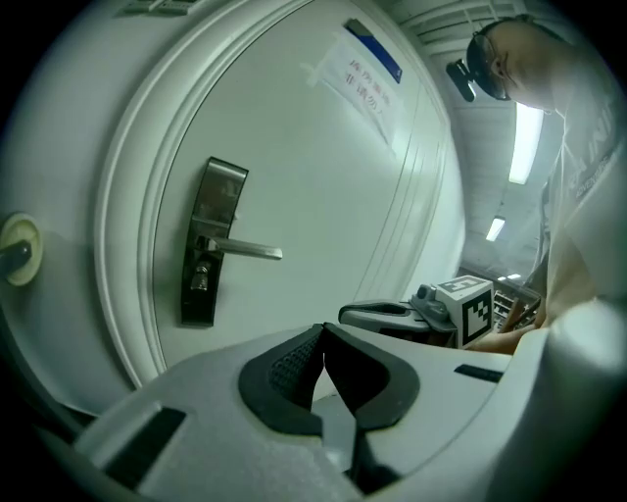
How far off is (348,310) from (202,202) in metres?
0.273

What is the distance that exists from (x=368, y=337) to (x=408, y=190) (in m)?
0.617

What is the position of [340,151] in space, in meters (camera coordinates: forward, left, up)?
(0.312, -0.055, 0.240)

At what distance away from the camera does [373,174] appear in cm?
38.9

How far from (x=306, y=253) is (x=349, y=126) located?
1.104 feet

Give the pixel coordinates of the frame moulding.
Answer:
[131,244]

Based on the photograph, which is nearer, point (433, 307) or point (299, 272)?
point (433, 307)

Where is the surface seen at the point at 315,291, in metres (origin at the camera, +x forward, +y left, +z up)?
(0.406, 0.004, -0.111)

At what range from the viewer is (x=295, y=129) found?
0.245m

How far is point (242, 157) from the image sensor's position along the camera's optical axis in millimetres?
216

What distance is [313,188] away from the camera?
0.307 metres

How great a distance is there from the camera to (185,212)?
194 mm

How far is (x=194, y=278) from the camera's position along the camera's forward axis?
223 millimetres

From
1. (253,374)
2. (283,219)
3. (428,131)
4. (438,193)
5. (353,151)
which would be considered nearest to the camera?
(253,374)

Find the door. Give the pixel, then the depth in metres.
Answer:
(324,167), 0.305 metres

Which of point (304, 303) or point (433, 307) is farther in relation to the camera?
point (304, 303)

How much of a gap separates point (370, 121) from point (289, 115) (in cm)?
25.0

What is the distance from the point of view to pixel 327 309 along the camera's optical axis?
1.507ft

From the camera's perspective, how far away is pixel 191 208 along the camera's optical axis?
0.649ft
